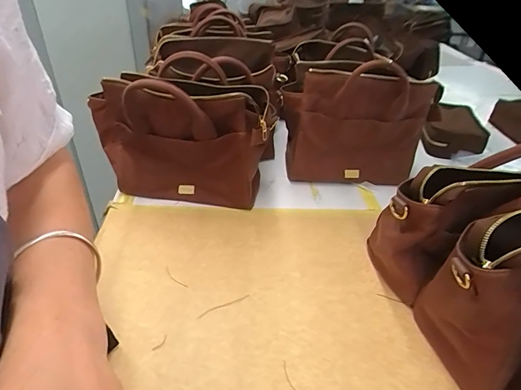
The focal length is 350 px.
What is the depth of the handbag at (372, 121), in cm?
69.3
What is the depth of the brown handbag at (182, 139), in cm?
59.8
